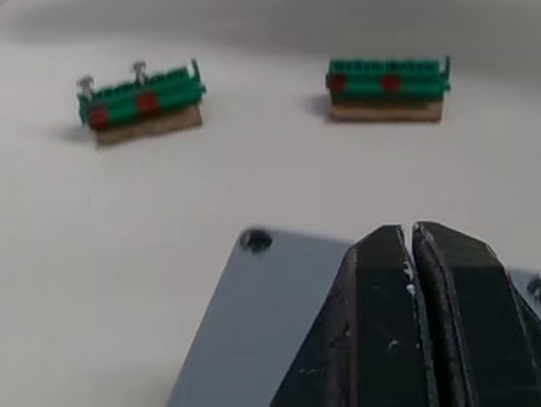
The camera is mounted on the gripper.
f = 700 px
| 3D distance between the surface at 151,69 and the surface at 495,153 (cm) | 14.9 |
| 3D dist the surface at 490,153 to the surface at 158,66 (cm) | 14.5 |
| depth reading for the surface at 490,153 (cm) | 25.1 |
